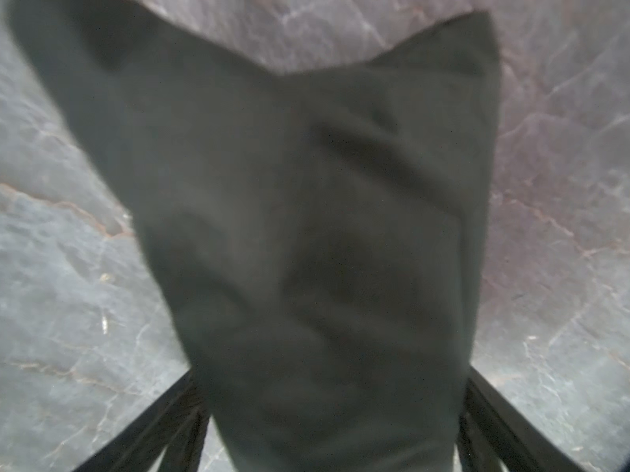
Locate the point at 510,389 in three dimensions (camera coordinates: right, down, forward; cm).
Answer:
(8.4, 6.1, 11.1)

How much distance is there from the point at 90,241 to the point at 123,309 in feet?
0.074

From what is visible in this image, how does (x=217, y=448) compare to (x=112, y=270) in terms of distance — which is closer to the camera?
(x=112, y=270)

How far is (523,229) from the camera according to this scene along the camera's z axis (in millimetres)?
82

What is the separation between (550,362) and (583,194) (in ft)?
0.223

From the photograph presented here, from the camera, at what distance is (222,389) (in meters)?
0.085

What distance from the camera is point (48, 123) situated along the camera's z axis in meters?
0.066

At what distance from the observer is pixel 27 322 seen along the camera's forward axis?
87 millimetres

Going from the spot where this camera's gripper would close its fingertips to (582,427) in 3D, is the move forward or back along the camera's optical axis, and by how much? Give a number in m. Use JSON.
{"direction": "forward", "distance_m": 0.028}

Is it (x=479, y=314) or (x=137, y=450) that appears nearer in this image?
(x=137, y=450)

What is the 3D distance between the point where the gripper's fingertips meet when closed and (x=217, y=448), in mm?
61

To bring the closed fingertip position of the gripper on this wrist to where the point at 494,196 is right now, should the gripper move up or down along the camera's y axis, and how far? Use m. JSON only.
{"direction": "up", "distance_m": 0.060}

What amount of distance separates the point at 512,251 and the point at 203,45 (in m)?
0.105

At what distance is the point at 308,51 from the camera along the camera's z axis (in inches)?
2.46

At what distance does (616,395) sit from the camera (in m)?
0.116

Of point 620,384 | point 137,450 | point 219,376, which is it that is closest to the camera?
point 137,450

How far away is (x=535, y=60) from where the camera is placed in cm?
6.4

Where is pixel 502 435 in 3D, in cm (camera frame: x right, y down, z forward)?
(4.7, 4.7, 6.5)

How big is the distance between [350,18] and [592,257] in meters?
0.107

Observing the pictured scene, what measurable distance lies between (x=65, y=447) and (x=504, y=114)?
190mm

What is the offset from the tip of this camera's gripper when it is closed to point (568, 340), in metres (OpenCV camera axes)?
(0.097, -0.009, 0.006)

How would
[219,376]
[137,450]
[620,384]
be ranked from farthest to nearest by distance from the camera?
[620,384] → [219,376] → [137,450]

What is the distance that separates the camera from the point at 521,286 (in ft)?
0.298

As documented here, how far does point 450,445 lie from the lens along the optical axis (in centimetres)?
8.7

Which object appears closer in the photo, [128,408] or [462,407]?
[462,407]

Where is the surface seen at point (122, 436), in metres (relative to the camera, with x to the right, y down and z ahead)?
(-0.045, 0.044, 0.066)
